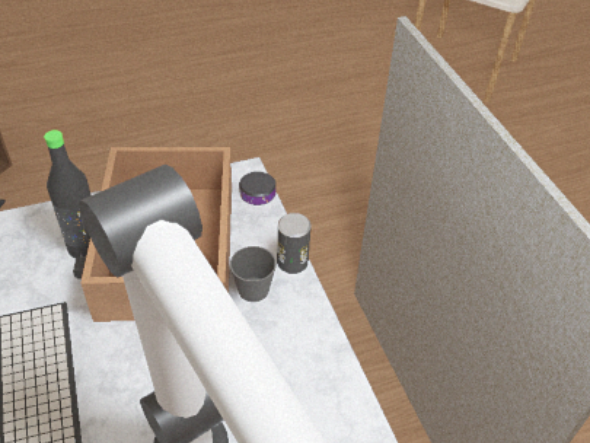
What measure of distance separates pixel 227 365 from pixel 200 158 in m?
0.902

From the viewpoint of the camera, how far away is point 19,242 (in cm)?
144.6

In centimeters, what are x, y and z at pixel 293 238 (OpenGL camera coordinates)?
(-0.4, -3.3, -132.5)

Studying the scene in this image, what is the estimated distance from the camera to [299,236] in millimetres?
1325

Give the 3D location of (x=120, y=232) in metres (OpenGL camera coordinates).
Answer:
(-0.183, -0.011, -0.707)

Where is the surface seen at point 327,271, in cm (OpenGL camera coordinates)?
(10.8, -17.2, -232.0)

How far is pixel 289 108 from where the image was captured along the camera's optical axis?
2944 millimetres

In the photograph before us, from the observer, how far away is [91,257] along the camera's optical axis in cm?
126.9

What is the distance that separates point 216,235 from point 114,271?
725 millimetres

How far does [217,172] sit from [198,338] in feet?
2.944

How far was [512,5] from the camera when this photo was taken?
269.9 centimetres

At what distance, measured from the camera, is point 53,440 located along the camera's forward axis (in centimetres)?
112.6

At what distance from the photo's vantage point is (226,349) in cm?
66.3

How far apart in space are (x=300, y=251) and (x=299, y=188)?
4.116 feet

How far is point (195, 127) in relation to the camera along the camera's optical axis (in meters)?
2.833

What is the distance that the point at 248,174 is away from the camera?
61.69 inches
